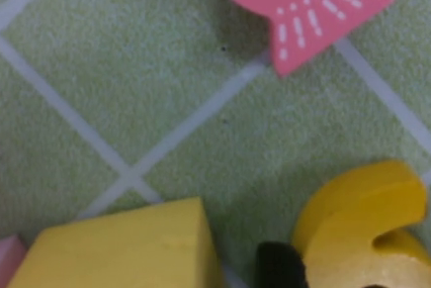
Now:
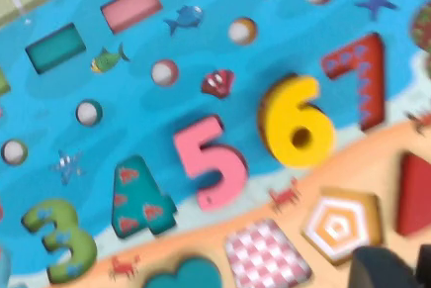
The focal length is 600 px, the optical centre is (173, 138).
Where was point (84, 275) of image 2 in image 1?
out of view
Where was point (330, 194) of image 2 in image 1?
out of view
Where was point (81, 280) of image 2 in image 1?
out of view
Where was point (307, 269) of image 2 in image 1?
out of view
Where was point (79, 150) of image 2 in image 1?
out of view
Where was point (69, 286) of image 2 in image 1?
out of view
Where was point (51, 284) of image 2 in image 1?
out of view
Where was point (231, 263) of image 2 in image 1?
out of view
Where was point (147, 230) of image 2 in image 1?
out of view
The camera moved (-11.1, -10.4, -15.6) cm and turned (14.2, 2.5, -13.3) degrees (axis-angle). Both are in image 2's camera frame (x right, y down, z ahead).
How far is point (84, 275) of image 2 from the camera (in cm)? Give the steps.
In image 1: out of view, so can't triangulate
Depth by eye: about 27.5 cm
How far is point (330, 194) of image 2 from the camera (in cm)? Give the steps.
In image 1: out of view, so can't triangulate
Depth by eye: about 26.4 cm
